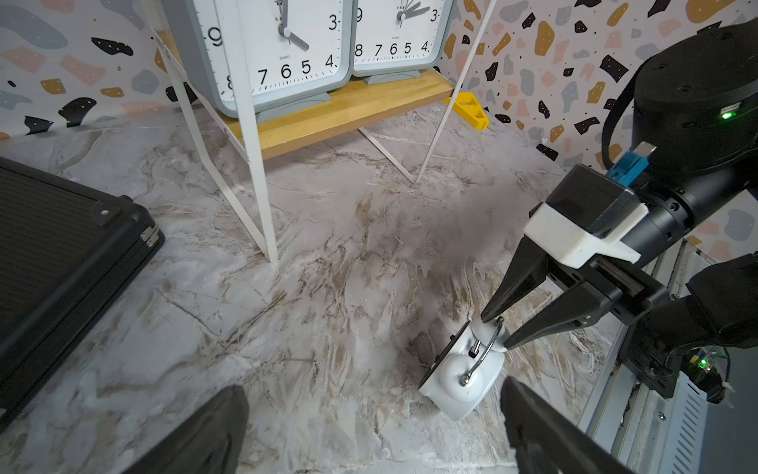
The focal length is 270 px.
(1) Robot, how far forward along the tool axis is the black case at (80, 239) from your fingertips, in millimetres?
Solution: 162
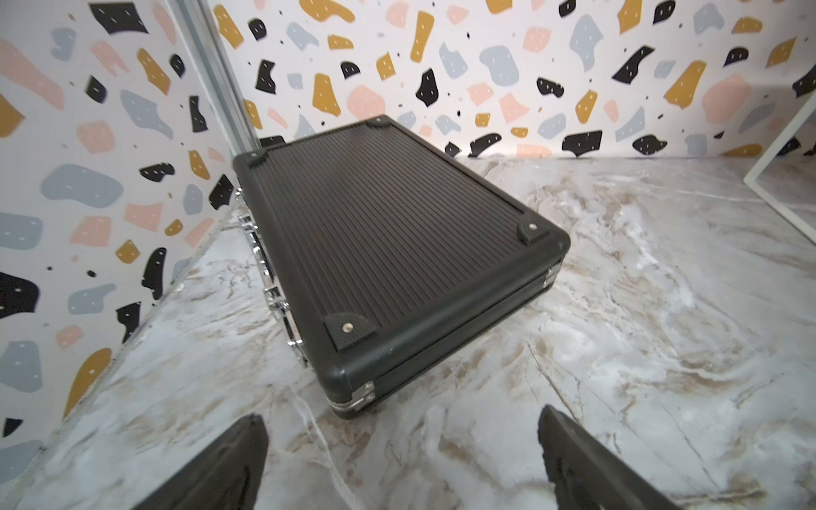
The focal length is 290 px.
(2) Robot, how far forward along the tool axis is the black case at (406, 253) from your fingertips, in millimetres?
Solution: 126
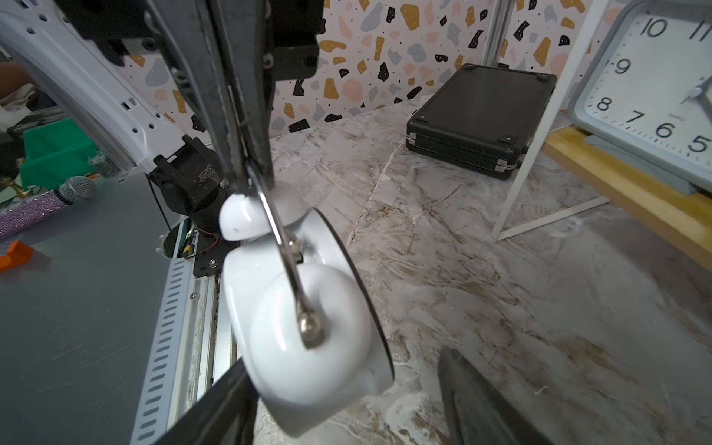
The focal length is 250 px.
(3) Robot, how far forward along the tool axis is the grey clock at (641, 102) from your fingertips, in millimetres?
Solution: 170
